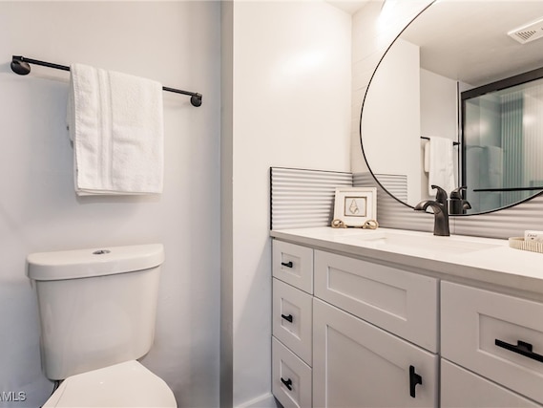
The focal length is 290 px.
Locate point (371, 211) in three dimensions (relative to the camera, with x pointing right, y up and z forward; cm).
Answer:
(50, -4, 146)

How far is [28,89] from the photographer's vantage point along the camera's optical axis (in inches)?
39.3

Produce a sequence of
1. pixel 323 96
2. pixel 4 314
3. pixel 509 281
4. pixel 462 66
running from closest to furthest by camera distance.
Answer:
1. pixel 509 281
2. pixel 4 314
3. pixel 462 66
4. pixel 323 96

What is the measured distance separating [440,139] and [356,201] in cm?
46

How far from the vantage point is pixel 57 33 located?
104 centimetres

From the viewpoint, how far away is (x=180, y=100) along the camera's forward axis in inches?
50.2

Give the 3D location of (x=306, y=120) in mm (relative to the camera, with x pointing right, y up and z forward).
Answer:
(176, 416, 1441)

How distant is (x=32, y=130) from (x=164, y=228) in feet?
1.92

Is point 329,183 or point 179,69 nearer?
point 179,69

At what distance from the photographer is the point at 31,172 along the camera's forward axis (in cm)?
101

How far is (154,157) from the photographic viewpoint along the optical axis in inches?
42.9

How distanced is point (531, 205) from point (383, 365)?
755mm

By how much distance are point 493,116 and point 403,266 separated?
740 mm

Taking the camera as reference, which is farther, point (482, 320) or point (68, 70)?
point (68, 70)

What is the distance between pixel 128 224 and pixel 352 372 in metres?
1.00

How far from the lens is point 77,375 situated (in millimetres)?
878

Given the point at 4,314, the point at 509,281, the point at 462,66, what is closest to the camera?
the point at 509,281

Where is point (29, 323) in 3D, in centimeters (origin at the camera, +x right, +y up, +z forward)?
(-87, -43, 101)

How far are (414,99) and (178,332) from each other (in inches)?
60.1

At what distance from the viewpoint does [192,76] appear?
130 centimetres

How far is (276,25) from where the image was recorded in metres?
1.35

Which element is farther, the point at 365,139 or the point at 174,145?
the point at 365,139

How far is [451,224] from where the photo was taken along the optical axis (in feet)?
4.05
